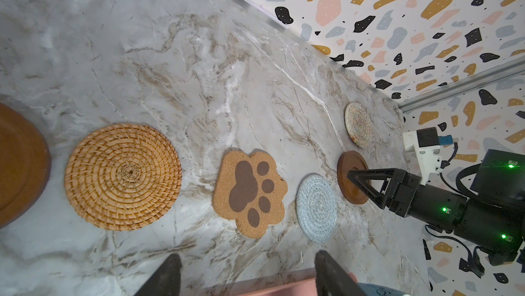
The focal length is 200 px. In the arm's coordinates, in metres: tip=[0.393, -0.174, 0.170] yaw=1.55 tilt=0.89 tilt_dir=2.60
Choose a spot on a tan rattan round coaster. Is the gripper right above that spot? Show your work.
Tan rattan round coaster: at (123, 167)
Where the gripper would land: (171, 236)
Offset right in the image ≈ -0.056 m
Offset up in the image ≈ 0.067 m
Image right, in the arm's axes = (cos(yaw), sin(yaw)) = (cos(1.55), sin(1.55)) = (0.021, 1.000)
Image up, in the arm's axes = (-sin(yaw), cos(yaw)) = (-1.000, 0.021)
Move = offset right × image right + offset up × image up = -0.056 × (0.021, 1.000) + 0.067 × (-1.000, 0.021) = (-0.068, -0.055) m
Goal = tip + move = (0.393, -0.174) + (-0.068, -0.055) = (0.325, -0.229) m
Distance to move = √((-0.068)² + (-0.055)²) = 0.087 m
Lined up (within 0.02 m)? 0.087 ≥ 0.02, so no
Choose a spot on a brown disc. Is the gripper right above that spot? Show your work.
Brown disc: at (352, 160)
Where the gripper would land: (171, 236)
Offset right in the image ≈ 0.361 m
Offset up in the image ≈ 0.125 m
Image right, in the arm's axes = (cos(yaw), sin(yaw)) = (cos(1.55), sin(1.55)) = (0.021, 1.000)
Image up, in the arm's axes = (-sin(yaw), cos(yaw)) = (-1.000, 0.021)
Move = offset right × image right + offset up × image up = 0.361 × (0.021, 1.000) + 0.125 × (-1.000, 0.021) = (-0.117, 0.364) m
Goal = tip + move = (0.393, -0.174) + (-0.117, 0.364) = (0.276, 0.190) m
Distance to move = √((-0.117)² + 0.364²) = 0.382 m
Lined up (within 0.02 m)? 0.382 ≥ 0.02, so no
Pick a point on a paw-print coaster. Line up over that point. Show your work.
Paw-print coaster: at (251, 188)
Where the gripper would land: (171, 236)
Offset right in the image ≈ 0.103 m
Offset up in the image ≈ 0.055 m
Image right, in the arm's axes = (cos(yaw), sin(yaw)) = (cos(1.55), sin(1.55)) = (0.021, 1.000)
Image up, in the arm's axes = (-sin(yaw), cos(yaw)) = (-1.000, 0.021)
Move = offset right × image right + offset up × image up = 0.103 × (0.021, 1.000) + 0.055 × (-1.000, 0.021) = (-0.053, 0.104) m
Goal = tip + move = (0.393, -0.174) + (-0.053, 0.104) = (0.340, -0.070) m
Distance to move = √((-0.053)² + 0.104²) = 0.117 m
Already lined up (within 0.02 m)? 0.117 ≥ 0.02, so no
